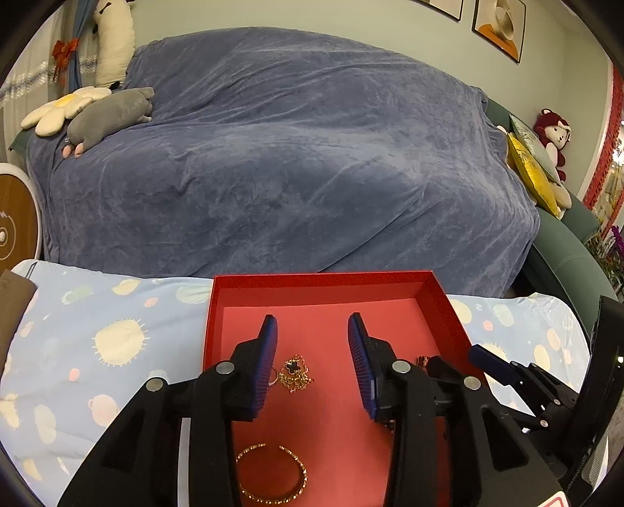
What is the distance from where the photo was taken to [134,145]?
55.0 centimetres

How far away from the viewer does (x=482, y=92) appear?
0.946 meters

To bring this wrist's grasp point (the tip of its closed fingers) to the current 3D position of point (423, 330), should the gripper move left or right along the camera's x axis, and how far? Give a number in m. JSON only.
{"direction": "right", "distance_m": 0.130}

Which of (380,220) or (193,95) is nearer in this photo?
(380,220)

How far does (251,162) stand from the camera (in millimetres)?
583

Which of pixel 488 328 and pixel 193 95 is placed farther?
pixel 193 95

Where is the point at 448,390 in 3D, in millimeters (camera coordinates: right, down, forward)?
(50, 47, 70)

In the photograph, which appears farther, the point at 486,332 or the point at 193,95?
the point at 193,95

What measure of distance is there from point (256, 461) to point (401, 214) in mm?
682

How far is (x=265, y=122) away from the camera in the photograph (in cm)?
77.6

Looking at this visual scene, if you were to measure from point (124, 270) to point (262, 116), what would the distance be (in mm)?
772

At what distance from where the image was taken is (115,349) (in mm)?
174

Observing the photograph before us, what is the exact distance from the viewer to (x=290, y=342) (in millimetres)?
229

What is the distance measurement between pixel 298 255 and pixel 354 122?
0.588 meters

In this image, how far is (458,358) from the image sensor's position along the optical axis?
0.206 metres

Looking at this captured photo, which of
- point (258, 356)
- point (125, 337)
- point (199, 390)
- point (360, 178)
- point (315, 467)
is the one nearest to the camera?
point (199, 390)

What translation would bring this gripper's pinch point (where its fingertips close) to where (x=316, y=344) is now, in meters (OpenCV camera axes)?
(0.003, 0.047, 0.101)

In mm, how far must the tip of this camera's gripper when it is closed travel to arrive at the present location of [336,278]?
116

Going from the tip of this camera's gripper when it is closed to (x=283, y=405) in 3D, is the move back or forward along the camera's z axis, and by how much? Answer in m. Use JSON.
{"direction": "forward", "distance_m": 0.052}

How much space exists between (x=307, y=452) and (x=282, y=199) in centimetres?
57.6

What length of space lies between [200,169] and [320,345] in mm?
566

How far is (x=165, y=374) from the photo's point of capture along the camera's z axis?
178mm

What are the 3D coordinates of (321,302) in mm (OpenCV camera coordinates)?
(9, 44, 264)

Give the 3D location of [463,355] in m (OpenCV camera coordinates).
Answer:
(0.152, 0.094, 0.198)

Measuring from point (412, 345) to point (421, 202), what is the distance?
21.57 inches

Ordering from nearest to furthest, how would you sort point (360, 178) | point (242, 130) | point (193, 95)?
point (360, 178), point (242, 130), point (193, 95)

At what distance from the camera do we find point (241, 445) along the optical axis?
5.87 inches
